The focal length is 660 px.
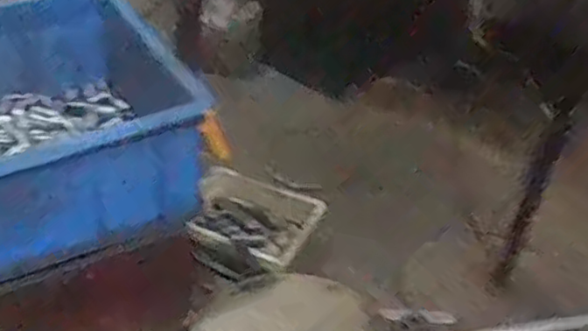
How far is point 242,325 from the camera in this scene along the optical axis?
611 millimetres

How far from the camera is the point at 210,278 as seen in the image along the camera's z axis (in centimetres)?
82.8

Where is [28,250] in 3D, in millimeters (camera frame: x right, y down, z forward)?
(-259, 82, 616)

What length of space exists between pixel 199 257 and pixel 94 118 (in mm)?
219

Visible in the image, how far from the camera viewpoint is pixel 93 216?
63.4 centimetres

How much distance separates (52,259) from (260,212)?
36.3 centimetres

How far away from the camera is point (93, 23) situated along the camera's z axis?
0.807m

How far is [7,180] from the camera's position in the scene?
573 millimetres

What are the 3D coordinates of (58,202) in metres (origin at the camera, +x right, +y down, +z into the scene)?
(-0.224, 0.035, 0.607)

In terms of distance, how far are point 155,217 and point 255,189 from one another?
28.9 centimetres

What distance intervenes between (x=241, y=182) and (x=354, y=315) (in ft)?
1.216

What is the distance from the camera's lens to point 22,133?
688mm

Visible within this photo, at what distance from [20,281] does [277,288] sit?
0.257 meters

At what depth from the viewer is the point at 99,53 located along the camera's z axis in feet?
2.696

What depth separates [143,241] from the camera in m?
0.688

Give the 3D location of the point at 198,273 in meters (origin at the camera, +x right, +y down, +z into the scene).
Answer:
(-0.122, 0.137, 0.827)

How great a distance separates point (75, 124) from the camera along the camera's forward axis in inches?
28.97
